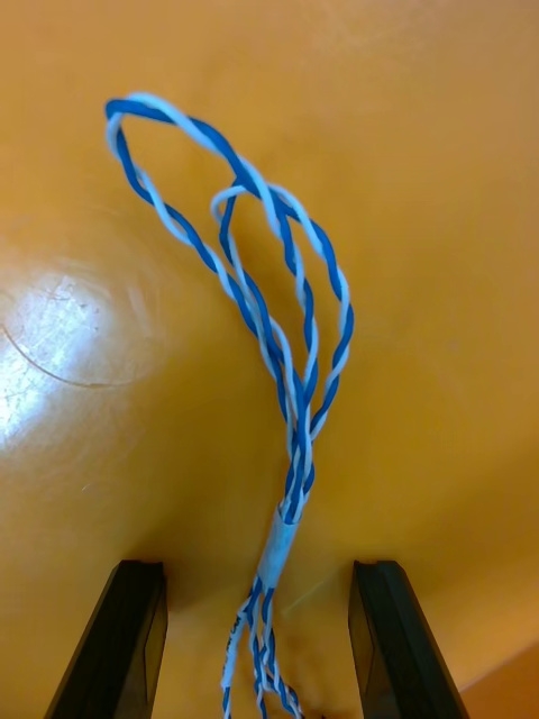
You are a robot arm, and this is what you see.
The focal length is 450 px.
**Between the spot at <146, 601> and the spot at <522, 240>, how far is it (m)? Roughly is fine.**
0.10m

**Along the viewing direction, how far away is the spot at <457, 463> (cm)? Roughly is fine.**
9cm

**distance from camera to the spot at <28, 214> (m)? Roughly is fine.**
0.07m

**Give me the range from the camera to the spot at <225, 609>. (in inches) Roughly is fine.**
4in

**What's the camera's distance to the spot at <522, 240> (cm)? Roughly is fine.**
7cm

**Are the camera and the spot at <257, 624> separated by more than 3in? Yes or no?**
Yes

